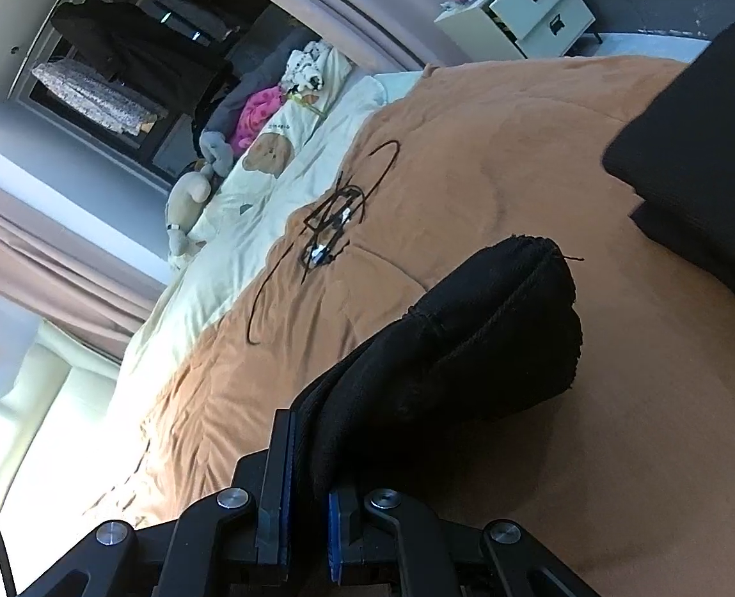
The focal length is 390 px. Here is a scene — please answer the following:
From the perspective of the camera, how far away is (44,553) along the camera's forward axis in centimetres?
80.1

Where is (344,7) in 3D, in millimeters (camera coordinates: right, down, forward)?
(-37, -1032, 1162)

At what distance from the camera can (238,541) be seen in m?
0.064

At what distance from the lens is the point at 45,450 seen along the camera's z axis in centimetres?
110.9

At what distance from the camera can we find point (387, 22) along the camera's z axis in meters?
1.206

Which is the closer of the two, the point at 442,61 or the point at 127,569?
the point at 127,569

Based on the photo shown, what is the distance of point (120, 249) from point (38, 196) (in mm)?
497

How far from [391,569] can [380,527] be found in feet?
0.034

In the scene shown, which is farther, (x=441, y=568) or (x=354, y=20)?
(x=354, y=20)

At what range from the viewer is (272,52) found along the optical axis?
154.5cm

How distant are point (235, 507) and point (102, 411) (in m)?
1.841

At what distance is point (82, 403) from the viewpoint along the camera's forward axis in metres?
1.405

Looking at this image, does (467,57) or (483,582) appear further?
(467,57)

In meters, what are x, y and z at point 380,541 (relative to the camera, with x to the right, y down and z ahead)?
(0.004, 0.046, 0.068)

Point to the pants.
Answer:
(466, 337)

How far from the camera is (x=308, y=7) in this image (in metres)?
1.149

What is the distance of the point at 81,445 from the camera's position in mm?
1248

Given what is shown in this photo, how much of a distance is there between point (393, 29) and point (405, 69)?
161 millimetres
